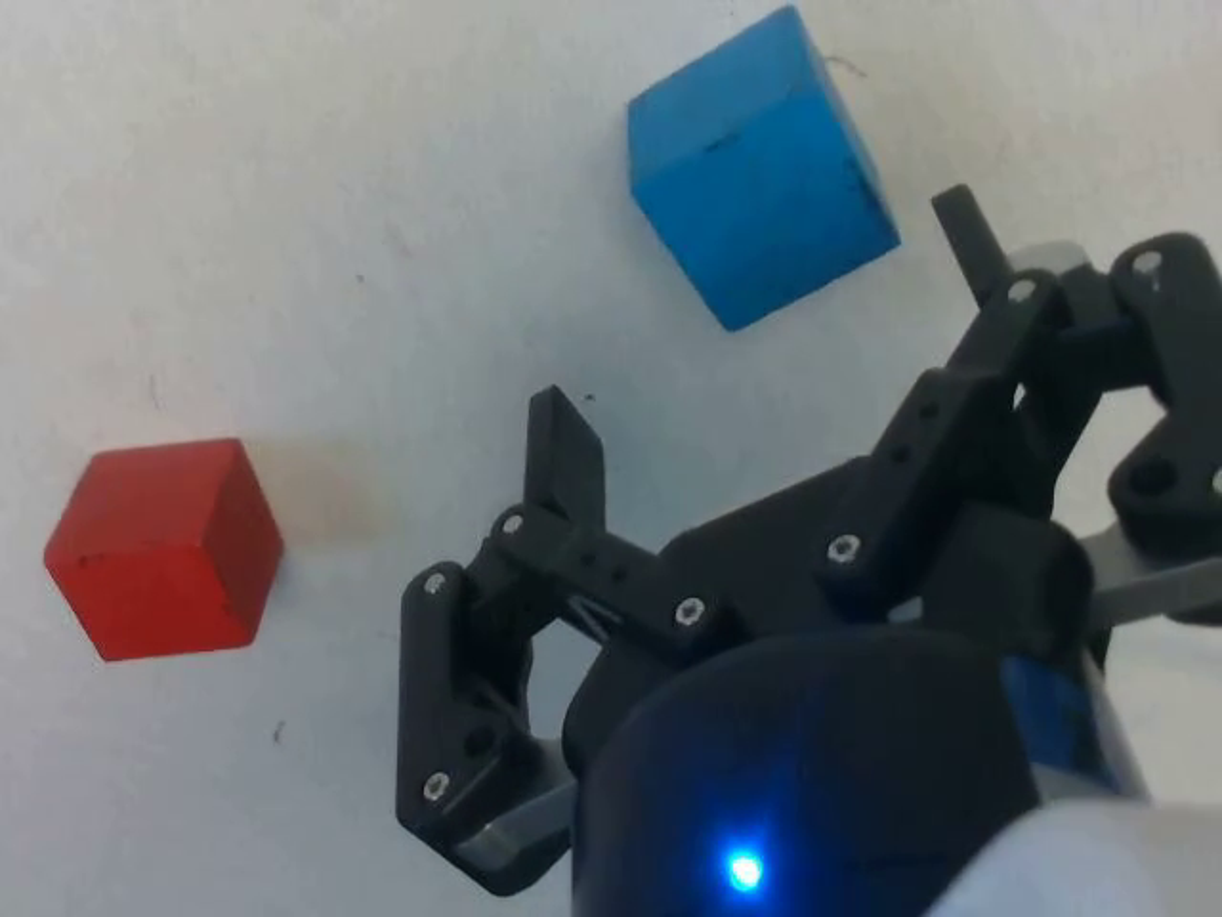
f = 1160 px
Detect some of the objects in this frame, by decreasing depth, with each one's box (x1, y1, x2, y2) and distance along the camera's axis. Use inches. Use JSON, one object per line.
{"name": "red cube", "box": [44, 439, 283, 661], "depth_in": 13.7}
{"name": "blue cube", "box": [628, 6, 899, 331], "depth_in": 10.6}

